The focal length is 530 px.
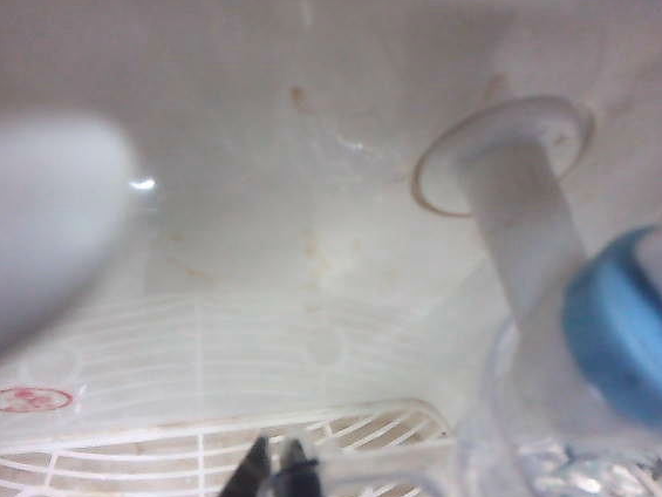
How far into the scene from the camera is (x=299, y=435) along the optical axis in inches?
9.16

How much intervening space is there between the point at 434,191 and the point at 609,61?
0.036 metres

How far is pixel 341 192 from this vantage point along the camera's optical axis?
100 mm

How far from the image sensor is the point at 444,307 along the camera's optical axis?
162 millimetres

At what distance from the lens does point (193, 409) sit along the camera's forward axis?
21.1 cm

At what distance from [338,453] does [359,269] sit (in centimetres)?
13.6

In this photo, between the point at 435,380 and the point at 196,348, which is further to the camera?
the point at 435,380

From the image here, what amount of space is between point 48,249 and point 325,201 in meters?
0.053

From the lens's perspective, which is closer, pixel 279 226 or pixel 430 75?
pixel 430 75

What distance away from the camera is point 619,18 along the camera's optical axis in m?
0.075

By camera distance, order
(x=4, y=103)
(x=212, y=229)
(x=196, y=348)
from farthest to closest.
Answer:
(x=196, y=348) → (x=212, y=229) → (x=4, y=103)

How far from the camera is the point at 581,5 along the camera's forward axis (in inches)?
2.83

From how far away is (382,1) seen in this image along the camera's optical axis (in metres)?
0.067

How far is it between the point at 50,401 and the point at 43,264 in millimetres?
94

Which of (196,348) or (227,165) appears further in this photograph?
(196,348)

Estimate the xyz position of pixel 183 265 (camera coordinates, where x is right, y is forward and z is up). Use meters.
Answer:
(-0.032, 0.115, -0.004)

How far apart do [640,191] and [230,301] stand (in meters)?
0.097

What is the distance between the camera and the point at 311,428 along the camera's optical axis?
23.5cm

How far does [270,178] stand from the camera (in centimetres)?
9.2

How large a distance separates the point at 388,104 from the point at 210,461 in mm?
188

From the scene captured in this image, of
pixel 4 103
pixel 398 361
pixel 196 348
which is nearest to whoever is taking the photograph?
pixel 4 103

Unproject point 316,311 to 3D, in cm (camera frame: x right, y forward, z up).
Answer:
(-0.4, 14.8, -1.7)

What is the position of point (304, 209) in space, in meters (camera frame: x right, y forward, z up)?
(-0.005, 0.102, 0.008)
